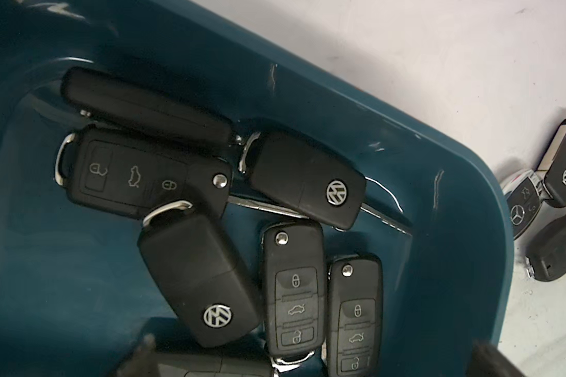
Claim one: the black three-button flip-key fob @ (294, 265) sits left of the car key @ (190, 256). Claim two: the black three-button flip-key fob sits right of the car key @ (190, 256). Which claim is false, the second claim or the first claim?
the first claim
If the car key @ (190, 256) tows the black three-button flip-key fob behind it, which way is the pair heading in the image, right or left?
left
